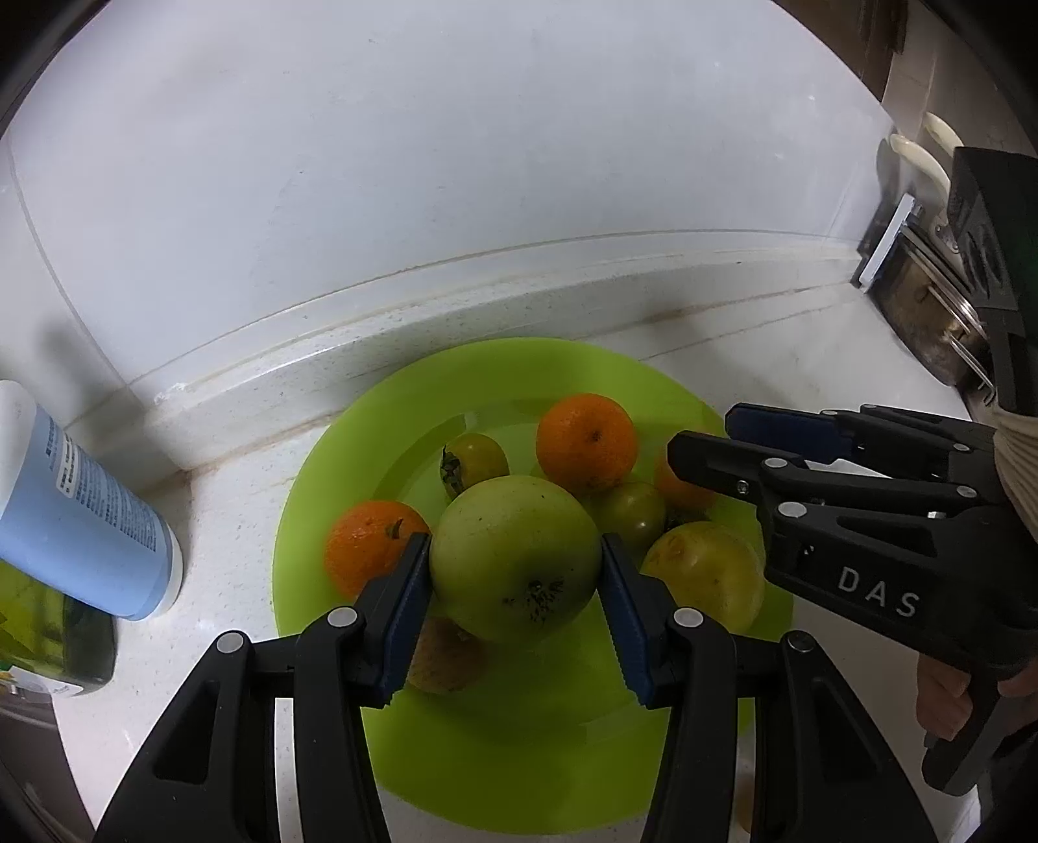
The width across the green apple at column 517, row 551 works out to 0.044 m.
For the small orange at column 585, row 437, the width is 0.042 m.
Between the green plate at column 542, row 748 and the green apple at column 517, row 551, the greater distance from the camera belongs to the green plate.
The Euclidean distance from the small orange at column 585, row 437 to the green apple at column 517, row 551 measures 0.072 m.
